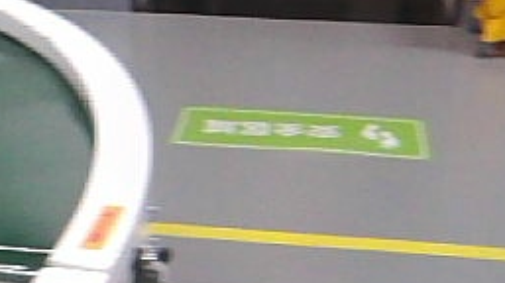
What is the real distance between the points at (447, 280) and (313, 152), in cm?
72.6
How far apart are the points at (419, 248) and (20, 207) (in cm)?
153.2
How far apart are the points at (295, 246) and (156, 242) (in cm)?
156.7
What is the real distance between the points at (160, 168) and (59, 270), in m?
0.166
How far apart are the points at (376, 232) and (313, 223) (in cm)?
17.4
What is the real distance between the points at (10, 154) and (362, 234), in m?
1.415
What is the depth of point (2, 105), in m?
1.292
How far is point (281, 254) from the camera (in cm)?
245.5
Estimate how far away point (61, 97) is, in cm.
132.0
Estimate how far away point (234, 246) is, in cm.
242.2
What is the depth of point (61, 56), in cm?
144.3
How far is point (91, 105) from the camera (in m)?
1.297
